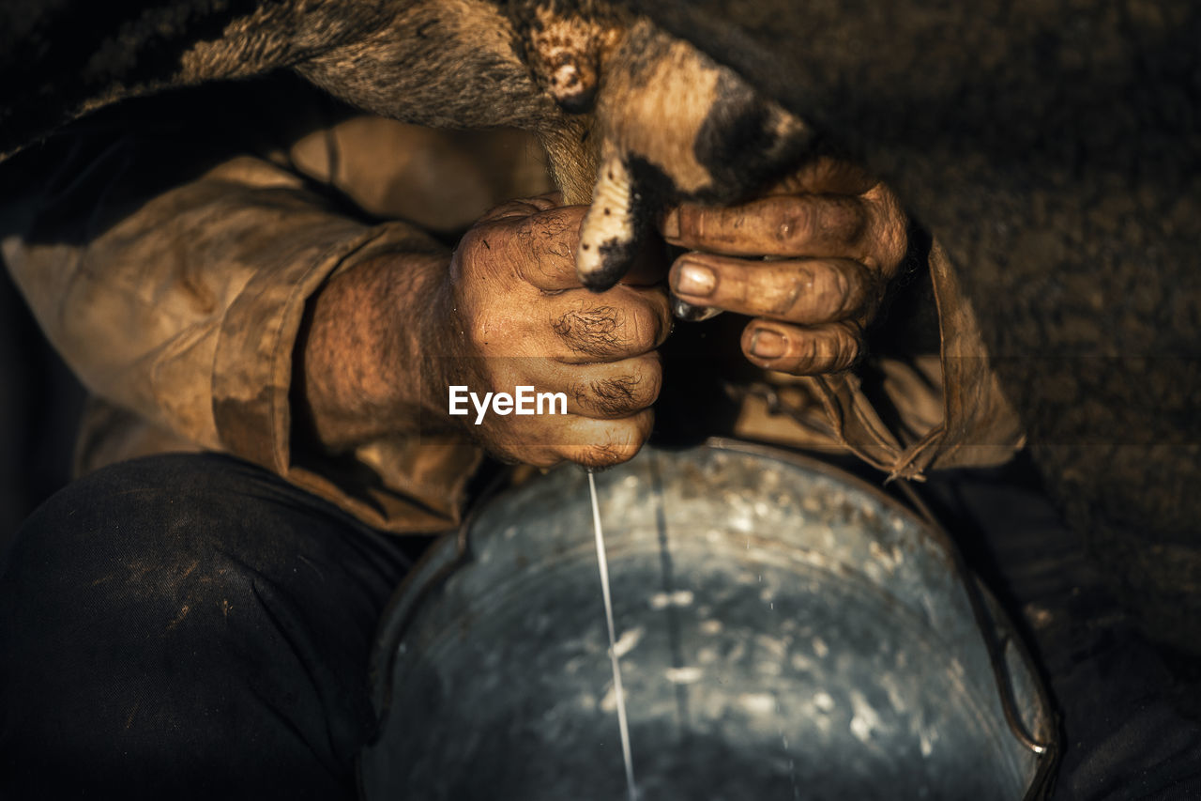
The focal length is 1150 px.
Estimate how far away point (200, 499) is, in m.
0.451
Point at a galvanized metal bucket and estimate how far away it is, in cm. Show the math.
Location: (706, 648)
Opposite edges: (380, 643), (1024, 654)
Apparent span = sqrt((1024 - 380)**2 + (654 - 643)**2) = 644 px
True span ~ 28.0 cm
Distance from the camera = focal length * true span / apparent span = 1150 * 28.0 / 644 = 50.0 cm
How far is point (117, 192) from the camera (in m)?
0.555
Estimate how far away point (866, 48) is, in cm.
26.7
